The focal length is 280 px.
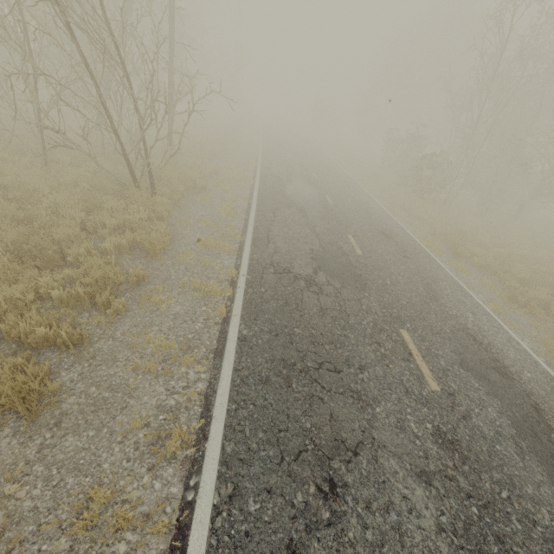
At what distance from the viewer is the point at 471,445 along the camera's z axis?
409cm

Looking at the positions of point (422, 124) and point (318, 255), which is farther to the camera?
point (422, 124)

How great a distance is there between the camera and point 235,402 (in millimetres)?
3904

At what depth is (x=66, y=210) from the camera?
6719 mm

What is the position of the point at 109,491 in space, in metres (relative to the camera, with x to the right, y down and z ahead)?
(-1.70, 2.18, 2.82)

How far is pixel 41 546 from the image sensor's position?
251 centimetres

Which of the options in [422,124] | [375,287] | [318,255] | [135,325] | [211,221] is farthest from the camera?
[422,124]

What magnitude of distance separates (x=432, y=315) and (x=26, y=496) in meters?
7.73

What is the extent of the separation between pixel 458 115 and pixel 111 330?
25.5 meters

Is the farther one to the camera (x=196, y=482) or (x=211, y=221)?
(x=211, y=221)

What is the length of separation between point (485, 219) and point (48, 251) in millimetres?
23067

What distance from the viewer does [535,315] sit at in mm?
8766

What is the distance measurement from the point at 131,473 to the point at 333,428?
2541mm

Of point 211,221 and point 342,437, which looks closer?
point 342,437

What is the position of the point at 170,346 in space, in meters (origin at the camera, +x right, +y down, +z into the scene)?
(-1.76, 1.15, 4.59)

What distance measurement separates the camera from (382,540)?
9.59 feet

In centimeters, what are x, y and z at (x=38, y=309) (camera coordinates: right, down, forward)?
(-401, 55, 466)

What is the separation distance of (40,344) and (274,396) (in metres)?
3.51

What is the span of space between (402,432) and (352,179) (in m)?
19.5

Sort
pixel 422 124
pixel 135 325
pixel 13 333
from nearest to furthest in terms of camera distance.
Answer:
pixel 13 333 < pixel 135 325 < pixel 422 124

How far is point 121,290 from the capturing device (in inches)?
216

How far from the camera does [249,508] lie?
2939mm

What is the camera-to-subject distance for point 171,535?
107 inches
